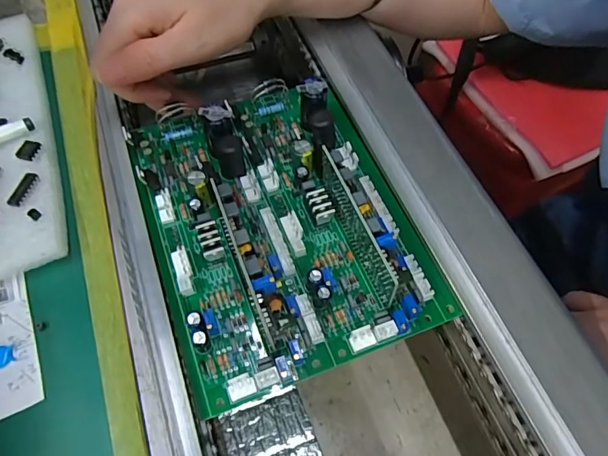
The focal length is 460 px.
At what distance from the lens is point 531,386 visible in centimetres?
20.5

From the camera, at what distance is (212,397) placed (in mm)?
208

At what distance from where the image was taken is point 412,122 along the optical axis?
0.915 ft

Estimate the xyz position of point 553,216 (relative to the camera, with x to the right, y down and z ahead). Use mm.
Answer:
(219, -10, 394)

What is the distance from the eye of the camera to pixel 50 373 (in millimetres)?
203

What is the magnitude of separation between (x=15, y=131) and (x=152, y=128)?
0.234 feet

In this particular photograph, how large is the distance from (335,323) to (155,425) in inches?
3.61

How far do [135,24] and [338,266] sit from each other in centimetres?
16.6

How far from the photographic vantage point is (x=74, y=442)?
0.615 ft

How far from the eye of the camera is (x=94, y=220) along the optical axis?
0.23 metres

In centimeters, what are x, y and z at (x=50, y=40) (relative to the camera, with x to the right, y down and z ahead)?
(-16.9, -12.6, 30.9)

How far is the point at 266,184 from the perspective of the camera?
0.27m

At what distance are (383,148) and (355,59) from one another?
0.230 ft

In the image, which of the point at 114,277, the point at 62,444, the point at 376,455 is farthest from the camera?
the point at 376,455

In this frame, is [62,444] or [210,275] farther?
[210,275]

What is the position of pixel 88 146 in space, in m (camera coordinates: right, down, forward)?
(-0.121, -0.046, 0.259)

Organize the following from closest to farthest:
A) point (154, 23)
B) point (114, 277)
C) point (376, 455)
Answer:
point (114, 277)
point (154, 23)
point (376, 455)

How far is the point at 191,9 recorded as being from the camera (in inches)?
9.72

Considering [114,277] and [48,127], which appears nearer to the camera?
[114,277]

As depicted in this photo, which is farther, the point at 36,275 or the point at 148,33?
the point at 148,33

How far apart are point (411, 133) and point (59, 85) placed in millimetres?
220

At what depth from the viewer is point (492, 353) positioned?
220 mm
